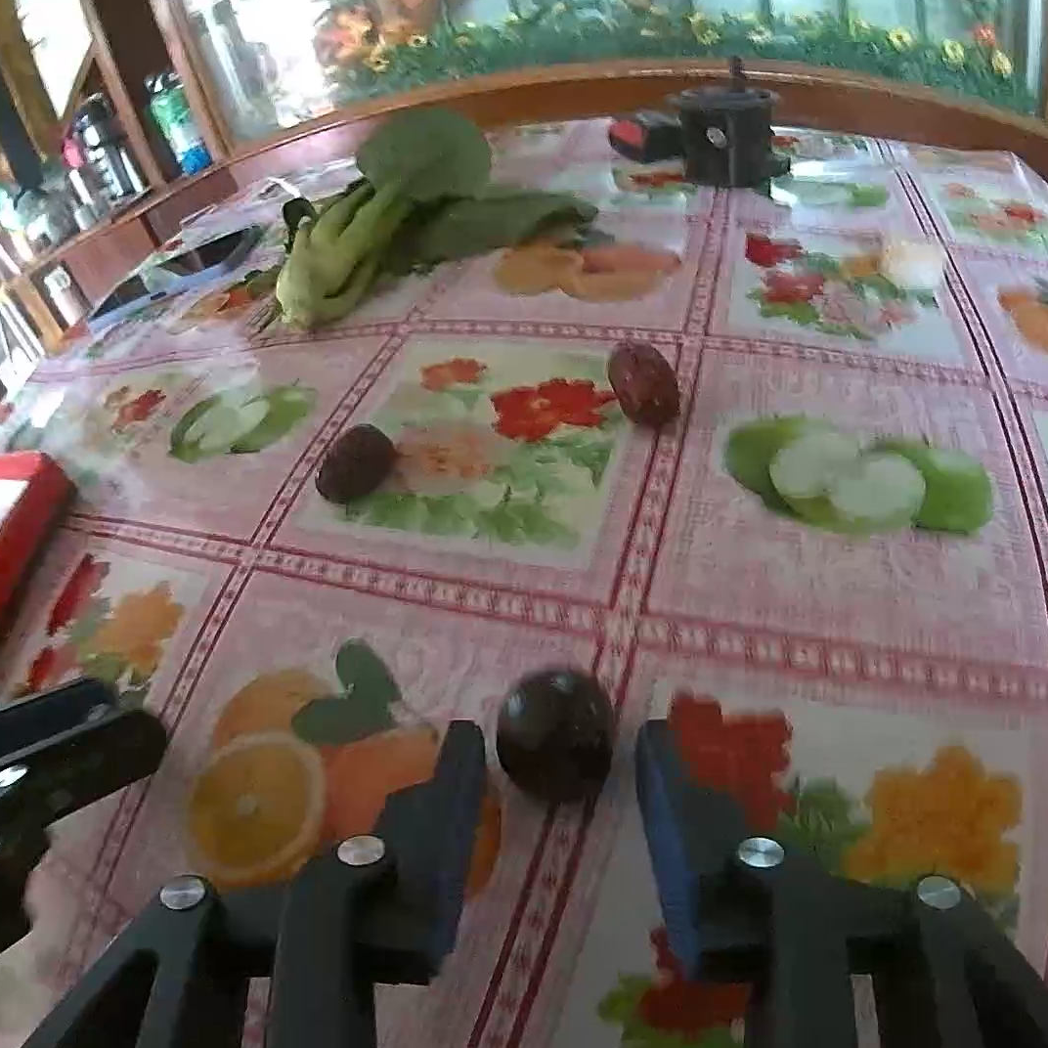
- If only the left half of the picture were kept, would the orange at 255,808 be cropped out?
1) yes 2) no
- 2
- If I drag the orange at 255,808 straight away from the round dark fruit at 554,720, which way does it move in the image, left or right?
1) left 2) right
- 1
